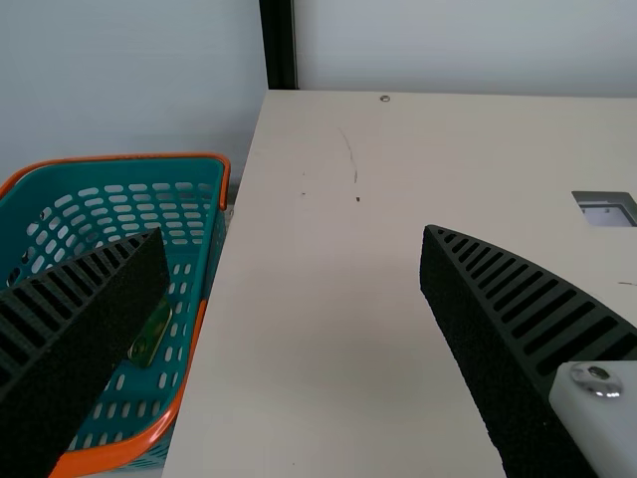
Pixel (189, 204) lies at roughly 533 millimetres from the camera.
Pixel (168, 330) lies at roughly 489 millimetres from the camera.
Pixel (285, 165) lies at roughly 458 millimetres from the camera.
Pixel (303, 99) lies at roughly 554 millimetres from the camera.
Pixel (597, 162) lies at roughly 461 millimetres from the camera.
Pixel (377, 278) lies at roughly 357 millimetres from the camera.
